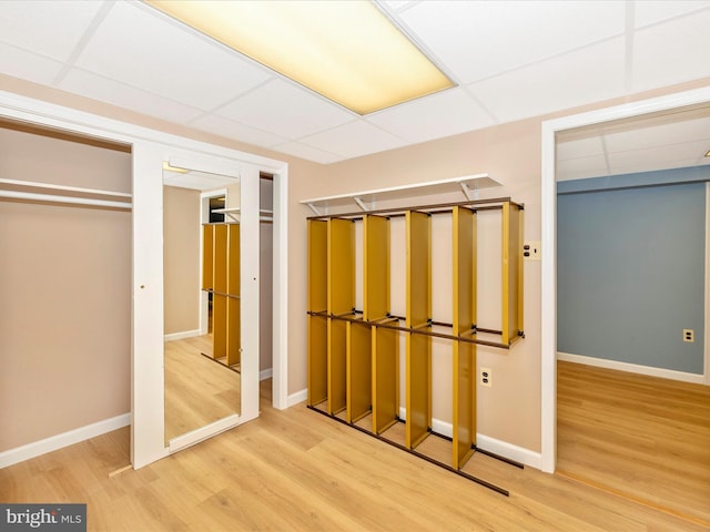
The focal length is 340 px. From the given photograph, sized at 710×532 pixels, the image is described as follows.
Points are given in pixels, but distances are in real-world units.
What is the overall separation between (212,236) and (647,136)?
3649mm

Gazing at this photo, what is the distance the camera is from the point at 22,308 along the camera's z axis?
7.76 ft

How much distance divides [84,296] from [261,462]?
186cm

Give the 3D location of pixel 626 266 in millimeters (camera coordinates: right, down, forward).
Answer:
(3403, 7, 4262)

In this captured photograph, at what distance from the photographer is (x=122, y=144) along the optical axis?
7.73 ft

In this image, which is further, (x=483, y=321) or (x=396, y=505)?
(x=483, y=321)

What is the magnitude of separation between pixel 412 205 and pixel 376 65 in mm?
1328

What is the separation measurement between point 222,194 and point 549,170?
2484 mm

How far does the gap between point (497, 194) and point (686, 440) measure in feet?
8.20

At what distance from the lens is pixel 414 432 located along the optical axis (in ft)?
8.54

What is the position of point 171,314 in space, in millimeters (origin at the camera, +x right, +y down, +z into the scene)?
(-1380, 363, 2553)

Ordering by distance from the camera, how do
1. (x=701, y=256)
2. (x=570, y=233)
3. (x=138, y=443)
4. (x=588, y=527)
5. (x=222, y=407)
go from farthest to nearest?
(x=570, y=233)
(x=701, y=256)
(x=222, y=407)
(x=138, y=443)
(x=588, y=527)

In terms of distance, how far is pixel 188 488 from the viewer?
212 cm

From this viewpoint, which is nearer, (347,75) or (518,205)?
(347,75)

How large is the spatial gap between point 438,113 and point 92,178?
8.69 feet

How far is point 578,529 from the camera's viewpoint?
1.82 m

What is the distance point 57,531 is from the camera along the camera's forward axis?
5.95 feet

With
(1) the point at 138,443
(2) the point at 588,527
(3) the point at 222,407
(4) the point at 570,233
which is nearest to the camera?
(2) the point at 588,527

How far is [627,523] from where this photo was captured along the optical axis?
1.86m

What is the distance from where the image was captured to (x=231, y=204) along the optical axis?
287 centimetres

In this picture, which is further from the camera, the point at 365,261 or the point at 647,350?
the point at 647,350

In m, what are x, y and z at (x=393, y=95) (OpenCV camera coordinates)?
(0.24, -1.06, 2.12)

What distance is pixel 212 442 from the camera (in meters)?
2.65
